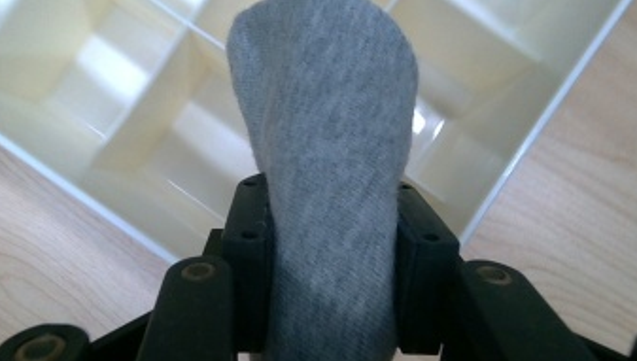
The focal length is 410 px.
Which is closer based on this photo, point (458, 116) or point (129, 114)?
point (129, 114)

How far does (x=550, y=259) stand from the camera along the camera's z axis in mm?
208

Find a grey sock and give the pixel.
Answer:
(324,157)

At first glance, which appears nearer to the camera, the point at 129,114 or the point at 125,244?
the point at 129,114

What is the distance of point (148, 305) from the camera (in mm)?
189

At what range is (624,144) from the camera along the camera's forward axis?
0.704 feet

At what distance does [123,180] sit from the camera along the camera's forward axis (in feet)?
0.53

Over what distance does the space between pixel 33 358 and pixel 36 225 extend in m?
0.17

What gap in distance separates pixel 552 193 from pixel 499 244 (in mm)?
37

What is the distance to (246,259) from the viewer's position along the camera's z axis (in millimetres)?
74

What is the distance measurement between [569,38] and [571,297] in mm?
128

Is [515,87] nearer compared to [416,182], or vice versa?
[515,87]

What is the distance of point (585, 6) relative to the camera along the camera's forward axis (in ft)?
0.51

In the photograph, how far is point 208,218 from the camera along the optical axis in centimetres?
18.9

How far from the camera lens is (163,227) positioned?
0.14 m

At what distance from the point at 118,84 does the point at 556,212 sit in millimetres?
222

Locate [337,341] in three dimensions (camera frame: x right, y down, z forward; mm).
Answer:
(3, 29, 74)

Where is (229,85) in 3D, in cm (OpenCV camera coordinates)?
(-4.3, -4.5, 19.6)
